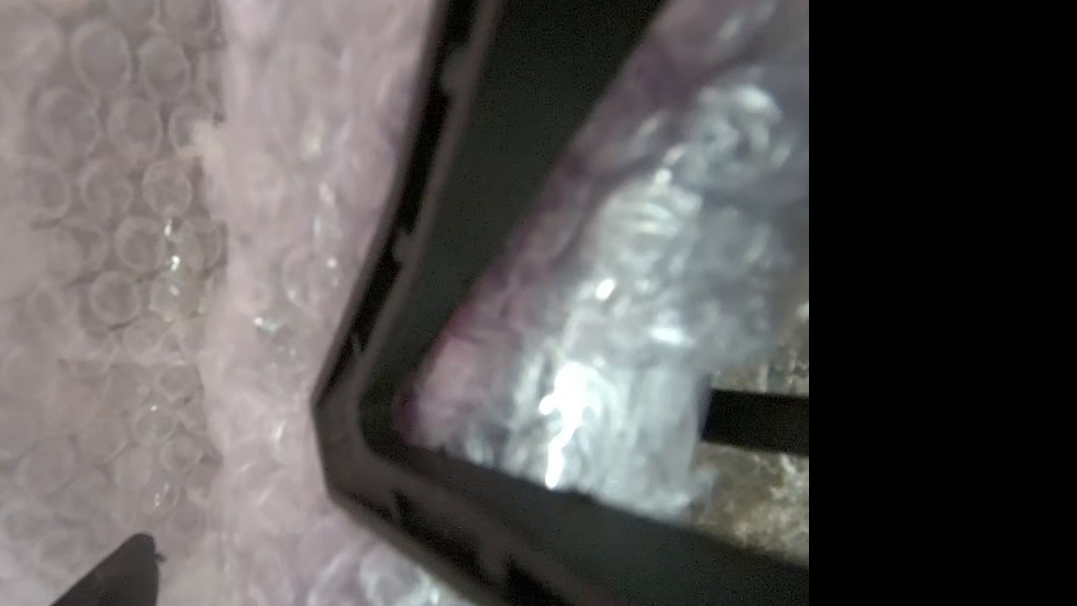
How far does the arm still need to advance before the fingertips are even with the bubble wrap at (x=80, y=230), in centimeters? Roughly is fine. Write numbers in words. three centimetres
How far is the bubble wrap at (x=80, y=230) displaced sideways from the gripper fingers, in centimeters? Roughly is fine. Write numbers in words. six centimetres left
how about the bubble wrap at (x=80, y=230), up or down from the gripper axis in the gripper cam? up
